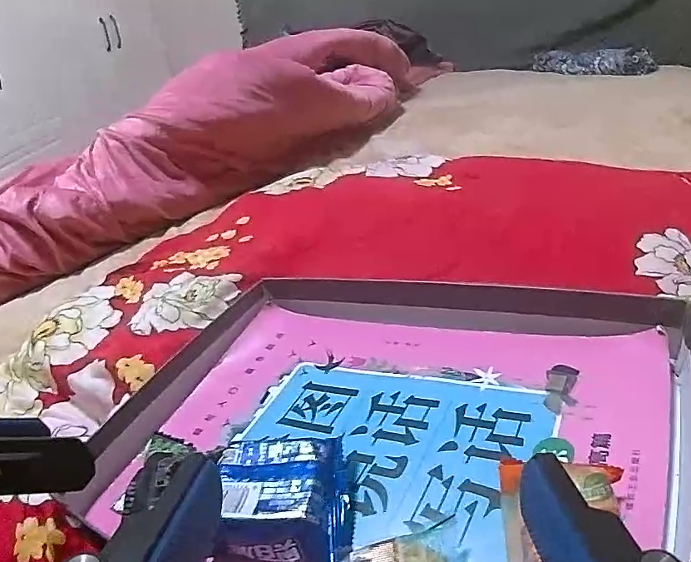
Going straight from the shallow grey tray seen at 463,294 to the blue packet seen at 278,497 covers 18 centimetres.
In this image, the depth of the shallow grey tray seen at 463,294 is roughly 32 centimetres.
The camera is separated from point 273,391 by 31 centimetres.
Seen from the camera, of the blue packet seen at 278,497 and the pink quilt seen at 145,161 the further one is the pink quilt.
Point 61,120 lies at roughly 226 centimetres from the camera.
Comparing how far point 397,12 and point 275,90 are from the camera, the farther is point 397,12.
